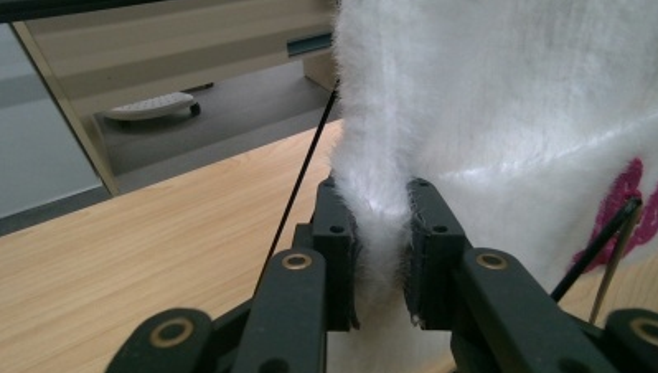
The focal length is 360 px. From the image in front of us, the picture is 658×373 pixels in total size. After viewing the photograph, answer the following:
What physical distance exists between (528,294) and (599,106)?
0.312 feet

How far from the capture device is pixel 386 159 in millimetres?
90

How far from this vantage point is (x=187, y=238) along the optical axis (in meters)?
0.348

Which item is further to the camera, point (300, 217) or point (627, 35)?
point (300, 217)

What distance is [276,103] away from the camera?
73.81 inches

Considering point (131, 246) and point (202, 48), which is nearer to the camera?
point (131, 246)

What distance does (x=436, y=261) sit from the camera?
0.074 metres

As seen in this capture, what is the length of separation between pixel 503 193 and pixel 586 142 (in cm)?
3.8

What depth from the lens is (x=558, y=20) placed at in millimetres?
99

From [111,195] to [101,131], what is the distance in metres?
0.566

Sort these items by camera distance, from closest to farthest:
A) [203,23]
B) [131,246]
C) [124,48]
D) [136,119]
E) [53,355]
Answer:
[53,355]
[131,246]
[124,48]
[203,23]
[136,119]

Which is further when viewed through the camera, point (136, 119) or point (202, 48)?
point (136, 119)

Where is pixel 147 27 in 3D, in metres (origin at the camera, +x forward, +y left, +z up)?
(1.140, 0.575, 0.506)

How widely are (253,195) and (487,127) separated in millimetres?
317

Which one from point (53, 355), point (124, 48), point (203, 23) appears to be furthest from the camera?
point (203, 23)

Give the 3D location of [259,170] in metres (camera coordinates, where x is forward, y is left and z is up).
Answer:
(0.429, 0.082, 0.019)

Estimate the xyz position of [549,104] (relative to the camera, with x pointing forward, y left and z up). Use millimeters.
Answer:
(110, -70, 26)

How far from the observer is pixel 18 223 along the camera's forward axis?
1196 millimetres

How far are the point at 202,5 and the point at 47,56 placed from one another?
1.566 ft

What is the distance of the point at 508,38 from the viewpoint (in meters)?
0.096

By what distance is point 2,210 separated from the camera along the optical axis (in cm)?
115.5

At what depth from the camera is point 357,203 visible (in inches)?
3.46

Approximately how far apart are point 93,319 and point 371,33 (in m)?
0.315
